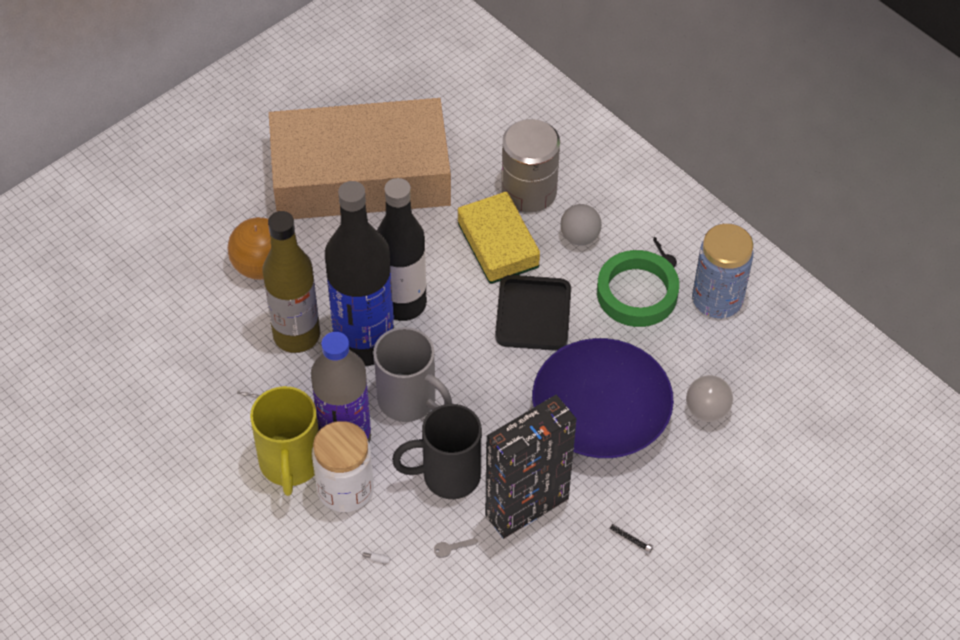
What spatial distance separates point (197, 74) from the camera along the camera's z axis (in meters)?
2.530

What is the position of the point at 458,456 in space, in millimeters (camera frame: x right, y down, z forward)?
(-24, 155, 2072)

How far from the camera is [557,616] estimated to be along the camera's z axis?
207.0 centimetres

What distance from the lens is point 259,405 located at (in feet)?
6.953

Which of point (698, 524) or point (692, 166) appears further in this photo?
point (692, 166)

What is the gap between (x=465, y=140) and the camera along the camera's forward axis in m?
2.466

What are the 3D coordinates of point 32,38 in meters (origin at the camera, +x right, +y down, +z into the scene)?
(-0.555, -0.349, 2.260)

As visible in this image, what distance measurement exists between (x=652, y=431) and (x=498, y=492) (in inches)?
9.28

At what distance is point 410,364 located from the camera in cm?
223.4

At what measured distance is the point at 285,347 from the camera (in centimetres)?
226.3

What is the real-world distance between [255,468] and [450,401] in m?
0.248

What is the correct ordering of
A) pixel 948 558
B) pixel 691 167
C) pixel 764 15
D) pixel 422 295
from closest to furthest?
pixel 948 558 → pixel 422 295 → pixel 691 167 → pixel 764 15

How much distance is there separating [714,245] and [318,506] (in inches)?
22.52

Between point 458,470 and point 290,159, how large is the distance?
51.0 cm

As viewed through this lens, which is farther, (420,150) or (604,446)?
(420,150)

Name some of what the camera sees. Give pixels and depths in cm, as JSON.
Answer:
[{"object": "sponge", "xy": [498, 237], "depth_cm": 233.0}, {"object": "bottle", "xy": [290, 288], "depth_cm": 215.6}]

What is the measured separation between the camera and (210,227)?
7.808 ft

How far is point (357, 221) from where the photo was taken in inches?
80.88
